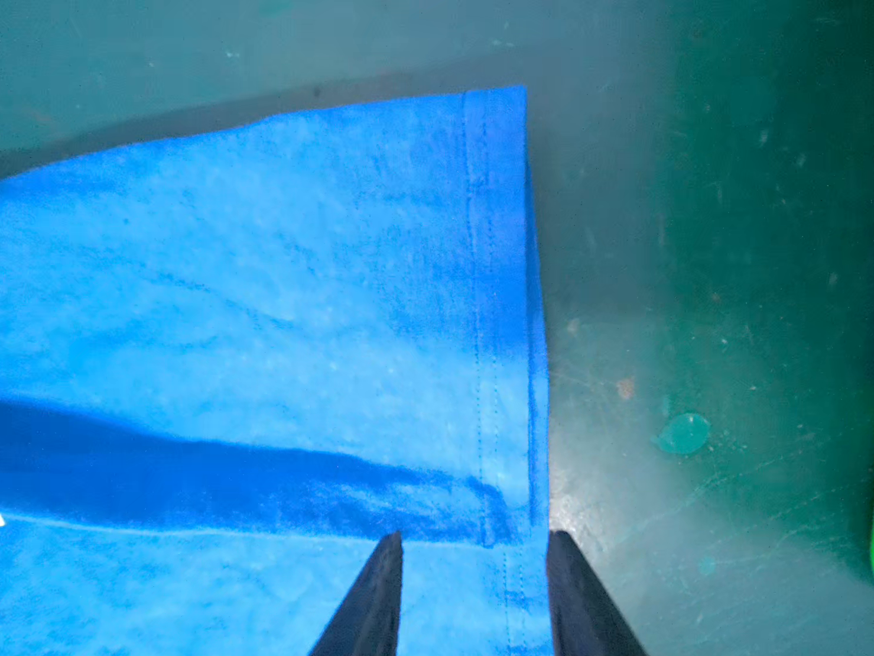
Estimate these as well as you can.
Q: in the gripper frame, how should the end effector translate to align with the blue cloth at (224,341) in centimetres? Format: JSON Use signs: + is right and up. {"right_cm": -8.7, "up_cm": 2.0}
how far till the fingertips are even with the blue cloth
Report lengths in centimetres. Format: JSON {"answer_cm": 6.7}
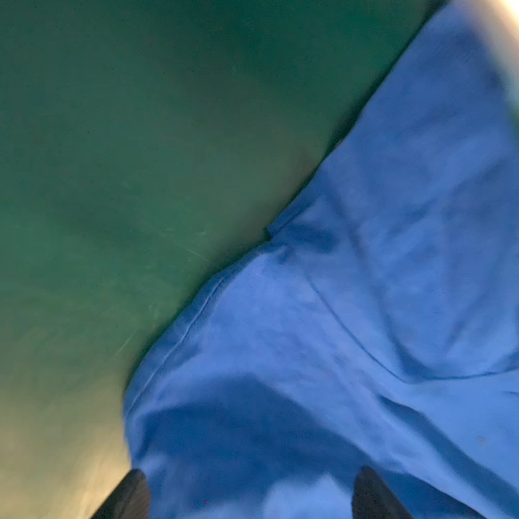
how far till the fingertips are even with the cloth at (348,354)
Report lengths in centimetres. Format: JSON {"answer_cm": 8.8}
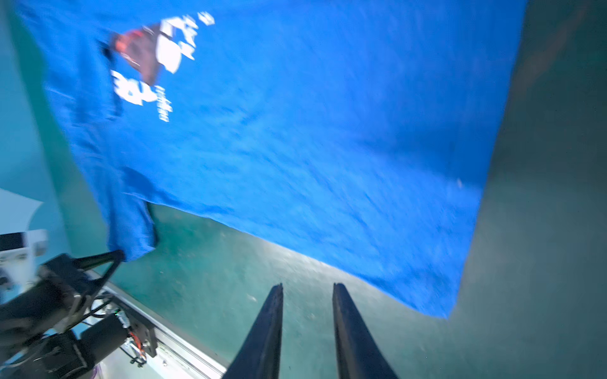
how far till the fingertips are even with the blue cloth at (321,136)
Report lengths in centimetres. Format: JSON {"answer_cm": 9.9}
